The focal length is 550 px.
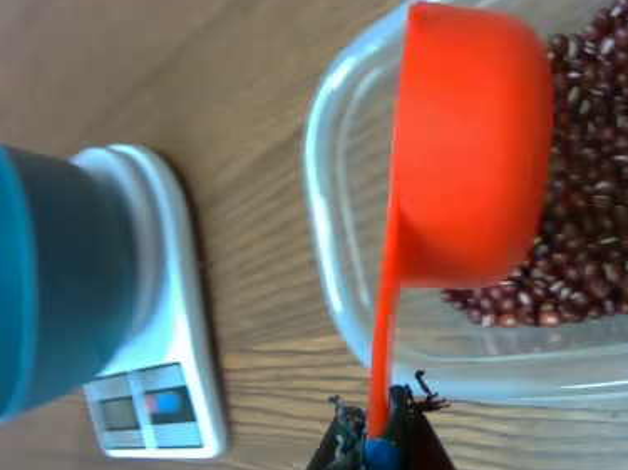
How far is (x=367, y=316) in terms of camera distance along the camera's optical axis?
0.176 m

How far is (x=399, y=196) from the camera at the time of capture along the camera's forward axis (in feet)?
0.321

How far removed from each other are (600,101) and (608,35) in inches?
0.76

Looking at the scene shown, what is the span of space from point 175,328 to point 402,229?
27.9 centimetres

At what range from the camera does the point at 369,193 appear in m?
0.194

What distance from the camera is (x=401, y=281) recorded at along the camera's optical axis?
0.354 feet

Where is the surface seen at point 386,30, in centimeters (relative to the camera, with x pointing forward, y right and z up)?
(16.2, 2.2, 6.1)

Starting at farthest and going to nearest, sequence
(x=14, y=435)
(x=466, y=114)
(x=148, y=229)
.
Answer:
1. (x=14, y=435)
2. (x=148, y=229)
3. (x=466, y=114)

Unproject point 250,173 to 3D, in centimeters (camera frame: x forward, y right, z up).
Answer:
(33.6, -3.7, 3.7)

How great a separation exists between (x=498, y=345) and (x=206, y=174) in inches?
9.10

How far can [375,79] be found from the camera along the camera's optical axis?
6.96 inches

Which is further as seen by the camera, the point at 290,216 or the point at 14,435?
the point at 14,435

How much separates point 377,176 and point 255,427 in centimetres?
20.2

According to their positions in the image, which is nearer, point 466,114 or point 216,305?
point 466,114

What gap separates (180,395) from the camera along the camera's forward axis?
0.358m

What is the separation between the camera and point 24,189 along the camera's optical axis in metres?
0.303

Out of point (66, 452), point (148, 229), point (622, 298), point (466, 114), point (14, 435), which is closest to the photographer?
point (466, 114)

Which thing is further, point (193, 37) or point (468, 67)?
point (193, 37)

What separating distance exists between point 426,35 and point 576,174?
9.7 cm

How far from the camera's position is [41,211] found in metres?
0.303

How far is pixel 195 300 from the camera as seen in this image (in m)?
0.357

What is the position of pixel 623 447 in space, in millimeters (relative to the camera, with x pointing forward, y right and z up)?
(178, 110, -76)
